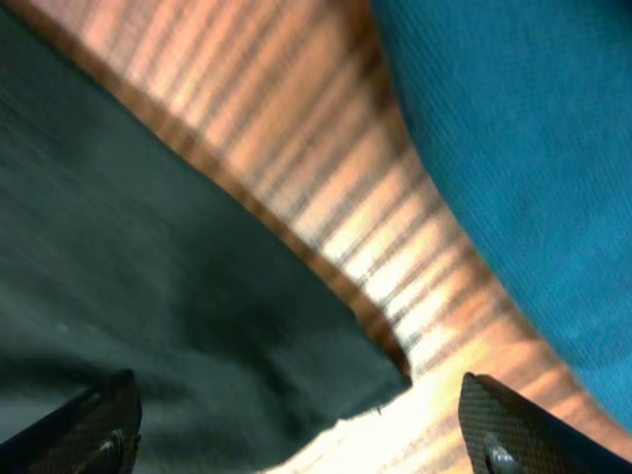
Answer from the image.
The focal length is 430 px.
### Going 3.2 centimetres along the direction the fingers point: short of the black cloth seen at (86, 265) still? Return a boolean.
False

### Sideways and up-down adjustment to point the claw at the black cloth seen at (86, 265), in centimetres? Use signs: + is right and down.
-5.2, -2.4

